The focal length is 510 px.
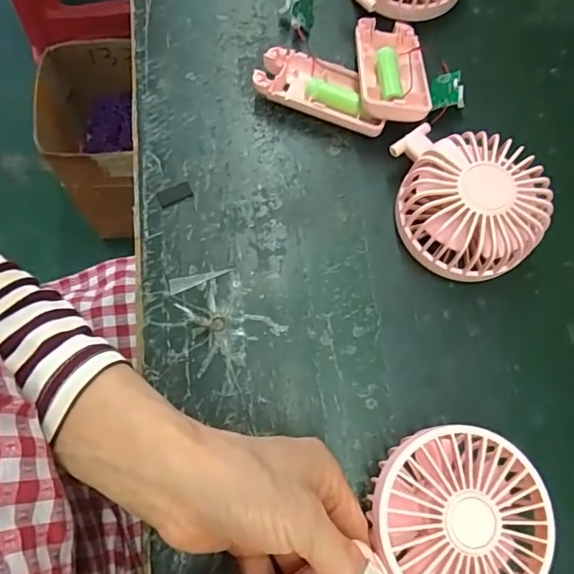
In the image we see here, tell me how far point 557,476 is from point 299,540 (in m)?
0.171

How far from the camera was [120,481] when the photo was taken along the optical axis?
228 mm

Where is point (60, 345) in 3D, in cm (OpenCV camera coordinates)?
(-11.0, 2.9, 24.9)

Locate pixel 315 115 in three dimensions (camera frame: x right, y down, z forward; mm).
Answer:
(19, -117, 348)

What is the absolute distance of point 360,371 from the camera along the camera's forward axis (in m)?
0.312

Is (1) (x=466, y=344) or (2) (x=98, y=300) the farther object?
(2) (x=98, y=300)

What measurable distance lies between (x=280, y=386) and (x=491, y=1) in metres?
0.333

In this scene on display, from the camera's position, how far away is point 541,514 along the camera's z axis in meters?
0.254

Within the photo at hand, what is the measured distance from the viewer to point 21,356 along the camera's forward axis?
0.248m

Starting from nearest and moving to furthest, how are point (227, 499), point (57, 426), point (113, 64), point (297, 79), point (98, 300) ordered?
point (227, 499) → point (57, 426) → point (297, 79) → point (98, 300) → point (113, 64)

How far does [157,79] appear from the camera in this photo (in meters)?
0.367

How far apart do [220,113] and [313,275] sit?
13.6 centimetres

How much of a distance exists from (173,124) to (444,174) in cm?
18.6

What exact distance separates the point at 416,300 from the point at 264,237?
4.16 inches

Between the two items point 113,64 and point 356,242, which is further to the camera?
point 113,64

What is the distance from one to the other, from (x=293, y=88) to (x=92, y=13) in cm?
82.6

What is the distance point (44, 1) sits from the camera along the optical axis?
3.182 feet

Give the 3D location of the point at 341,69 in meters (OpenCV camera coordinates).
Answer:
(0.038, -0.151, 0.356)

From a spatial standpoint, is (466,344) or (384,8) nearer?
(466,344)

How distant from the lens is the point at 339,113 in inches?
13.52

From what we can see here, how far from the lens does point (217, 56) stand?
375 mm

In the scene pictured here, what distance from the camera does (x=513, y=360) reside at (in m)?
0.317

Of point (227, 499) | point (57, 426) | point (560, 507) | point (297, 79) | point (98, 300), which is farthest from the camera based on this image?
point (98, 300)
